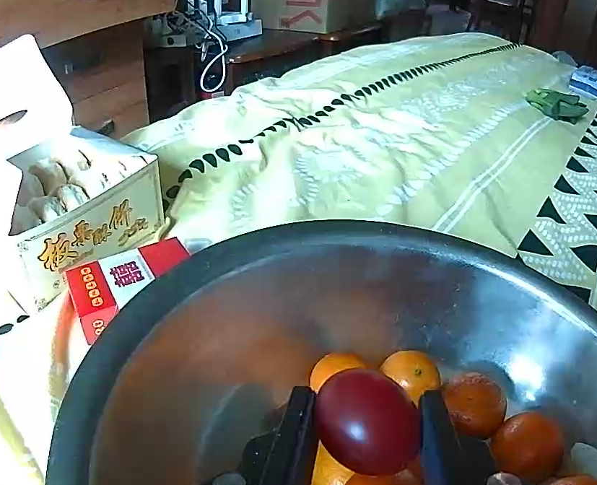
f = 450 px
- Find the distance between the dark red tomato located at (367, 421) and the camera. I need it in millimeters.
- Approx. 96 mm
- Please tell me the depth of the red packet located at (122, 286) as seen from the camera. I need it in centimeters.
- Approx. 25.7 cm
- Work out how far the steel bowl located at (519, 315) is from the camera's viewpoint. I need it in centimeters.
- Approx. 23.4 cm
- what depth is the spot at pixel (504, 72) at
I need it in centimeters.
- Approx. 81.7 cm
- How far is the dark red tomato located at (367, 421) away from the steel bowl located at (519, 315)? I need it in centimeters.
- Approx. 17.9 cm
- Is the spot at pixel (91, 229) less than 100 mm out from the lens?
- No
